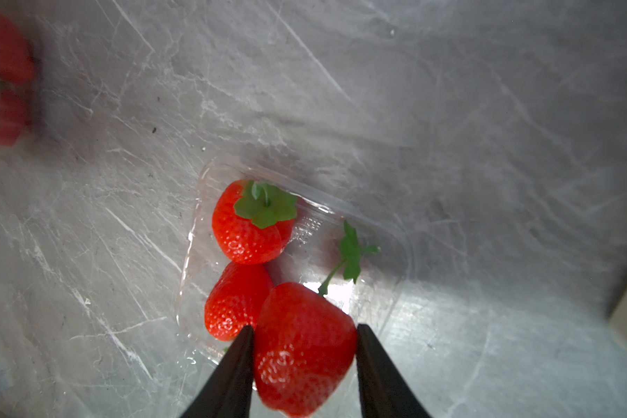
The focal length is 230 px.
Which direction and how far sideways to align the fingertips with the strawberry at (255,209)? Roughly is fine.
=> left by 0.02 m
Is the container at (309,257) at a distance of less than 0.06 m from the tips of the gripper fingers? (Y/N)
=> Y
How far does the camera sit from the strawberry at (255,209)? Roughly is fine.
=> approx. 0.10 m
If I want the jaws centered on the strawberry at (255,209) vertically in the wrist view, how far up or down do I go? Roughly is fine.
=> up by 0.04 m
